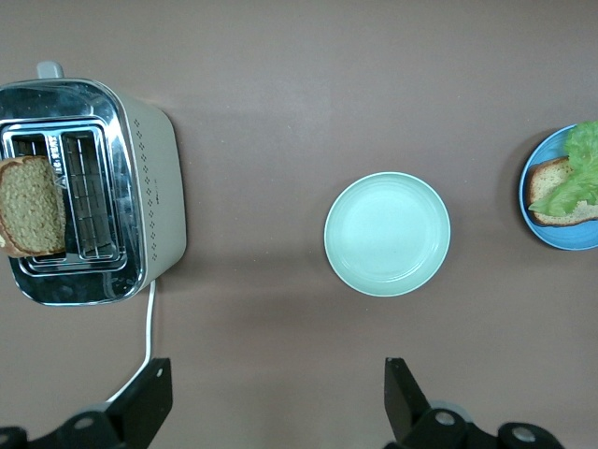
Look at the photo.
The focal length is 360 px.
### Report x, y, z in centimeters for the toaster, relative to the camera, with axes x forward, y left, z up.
(38.4, 20.6, 8.9)

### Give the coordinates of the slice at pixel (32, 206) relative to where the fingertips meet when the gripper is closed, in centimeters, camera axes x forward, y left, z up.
(21.7, 27.6, 8.6)

